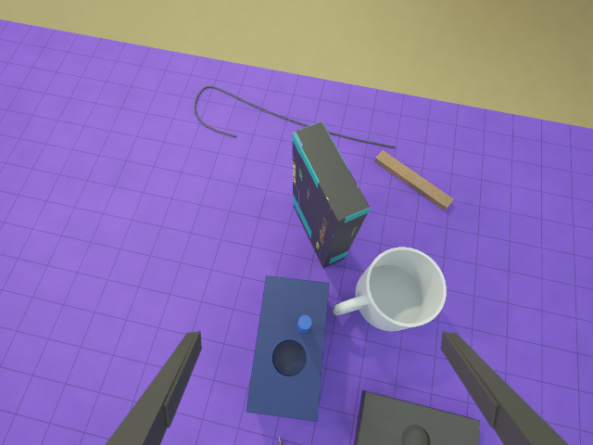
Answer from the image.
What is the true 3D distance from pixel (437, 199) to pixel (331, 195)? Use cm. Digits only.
24.0
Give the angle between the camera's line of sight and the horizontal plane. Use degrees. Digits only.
70
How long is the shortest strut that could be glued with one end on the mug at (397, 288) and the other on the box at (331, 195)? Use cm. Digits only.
3.0
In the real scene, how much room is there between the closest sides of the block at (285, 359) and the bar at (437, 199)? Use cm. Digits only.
19.1
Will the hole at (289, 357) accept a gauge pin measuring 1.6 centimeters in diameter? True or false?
True.
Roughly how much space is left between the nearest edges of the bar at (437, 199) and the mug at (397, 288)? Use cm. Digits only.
10.0
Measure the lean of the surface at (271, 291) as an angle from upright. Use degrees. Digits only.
90
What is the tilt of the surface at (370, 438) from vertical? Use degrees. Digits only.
90
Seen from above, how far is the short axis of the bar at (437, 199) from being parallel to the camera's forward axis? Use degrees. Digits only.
40
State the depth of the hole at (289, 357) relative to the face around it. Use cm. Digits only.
2.5
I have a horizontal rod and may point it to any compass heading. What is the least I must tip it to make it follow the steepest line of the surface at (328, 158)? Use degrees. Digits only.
0
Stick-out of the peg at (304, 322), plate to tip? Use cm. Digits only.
5.1
